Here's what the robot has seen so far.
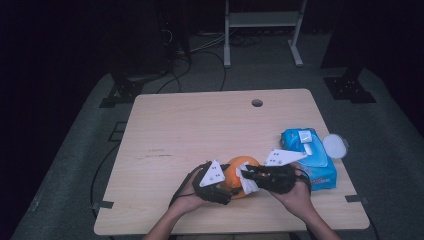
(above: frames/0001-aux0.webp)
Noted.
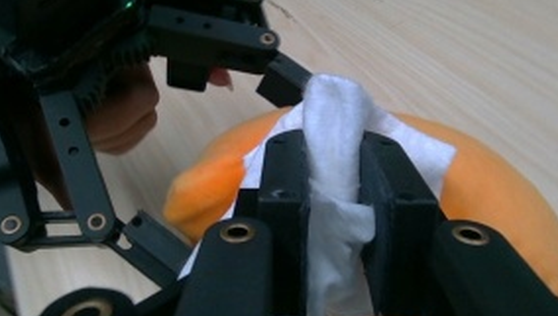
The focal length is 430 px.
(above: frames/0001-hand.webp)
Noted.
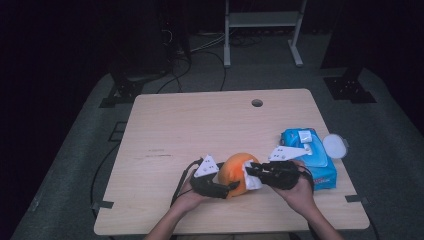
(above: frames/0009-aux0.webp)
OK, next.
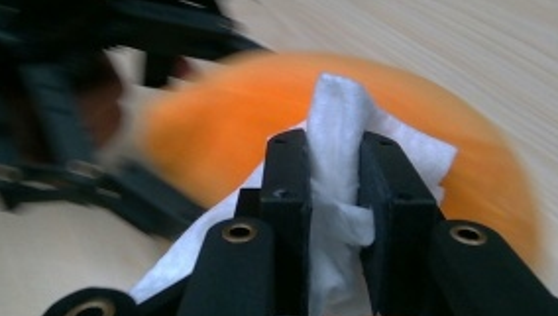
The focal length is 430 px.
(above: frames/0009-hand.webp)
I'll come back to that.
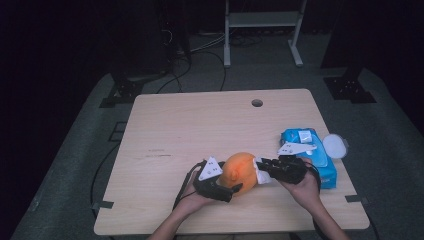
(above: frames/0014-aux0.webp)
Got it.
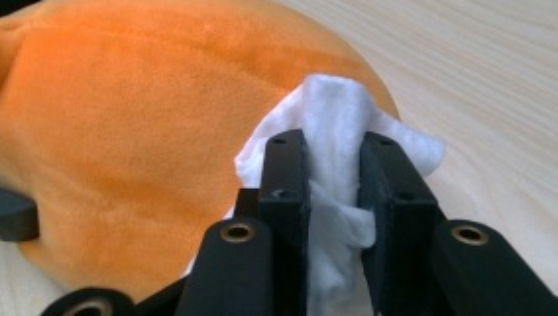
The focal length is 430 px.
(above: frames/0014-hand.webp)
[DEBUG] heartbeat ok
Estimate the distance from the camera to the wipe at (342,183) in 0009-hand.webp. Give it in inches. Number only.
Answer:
3.7
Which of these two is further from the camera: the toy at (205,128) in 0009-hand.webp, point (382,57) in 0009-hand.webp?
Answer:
point (382,57) in 0009-hand.webp
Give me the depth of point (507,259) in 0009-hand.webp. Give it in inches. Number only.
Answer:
2.4
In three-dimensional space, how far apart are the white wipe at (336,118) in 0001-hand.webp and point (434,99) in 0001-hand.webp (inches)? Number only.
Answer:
8.5
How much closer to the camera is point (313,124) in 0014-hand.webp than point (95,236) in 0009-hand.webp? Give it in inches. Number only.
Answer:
5.5
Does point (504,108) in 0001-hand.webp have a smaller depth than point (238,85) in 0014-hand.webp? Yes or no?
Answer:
no
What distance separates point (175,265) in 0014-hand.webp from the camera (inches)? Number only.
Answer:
4.5
